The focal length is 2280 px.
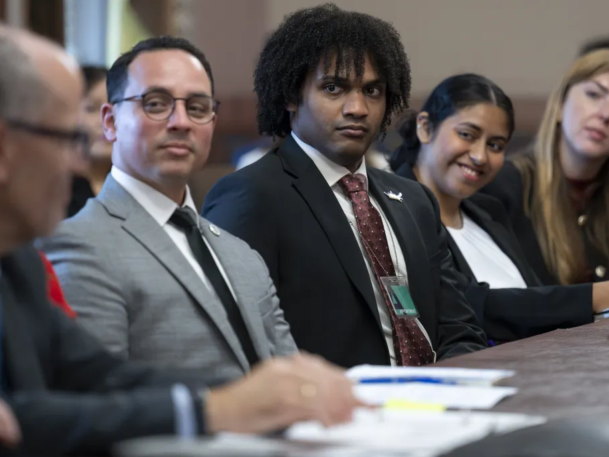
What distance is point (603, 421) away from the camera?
245cm

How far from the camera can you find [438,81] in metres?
13.1

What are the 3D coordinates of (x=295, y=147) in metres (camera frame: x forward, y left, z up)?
(5.31, 0.02, 0.19)

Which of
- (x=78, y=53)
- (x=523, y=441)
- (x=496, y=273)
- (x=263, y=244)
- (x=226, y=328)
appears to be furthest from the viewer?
(x=78, y=53)

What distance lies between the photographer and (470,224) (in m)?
6.76

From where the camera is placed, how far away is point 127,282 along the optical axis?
3.74 metres

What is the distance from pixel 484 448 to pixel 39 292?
3.02ft

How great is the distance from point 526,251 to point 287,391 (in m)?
4.77

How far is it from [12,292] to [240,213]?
221 centimetres

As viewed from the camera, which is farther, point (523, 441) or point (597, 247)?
point (597, 247)

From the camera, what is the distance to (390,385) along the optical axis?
3.00 metres

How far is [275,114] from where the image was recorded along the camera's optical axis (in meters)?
5.64

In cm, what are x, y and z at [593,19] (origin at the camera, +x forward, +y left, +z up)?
(1301, -165, 119)

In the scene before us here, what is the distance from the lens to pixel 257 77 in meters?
5.69

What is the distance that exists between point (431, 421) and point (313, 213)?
2.55m

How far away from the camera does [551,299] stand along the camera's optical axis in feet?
19.4

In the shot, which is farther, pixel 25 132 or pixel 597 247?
pixel 597 247

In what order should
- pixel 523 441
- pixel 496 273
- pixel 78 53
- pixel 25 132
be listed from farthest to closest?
pixel 78 53
pixel 496 273
pixel 25 132
pixel 523 441

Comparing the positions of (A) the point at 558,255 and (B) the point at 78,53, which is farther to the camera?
(B) the point at 78,53

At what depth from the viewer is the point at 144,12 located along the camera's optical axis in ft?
38.2

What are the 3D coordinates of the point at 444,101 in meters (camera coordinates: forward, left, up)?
(6.69, -0.41, 0.37)

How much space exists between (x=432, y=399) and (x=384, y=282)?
7.41 feet

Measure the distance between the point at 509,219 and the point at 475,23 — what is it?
6262mm
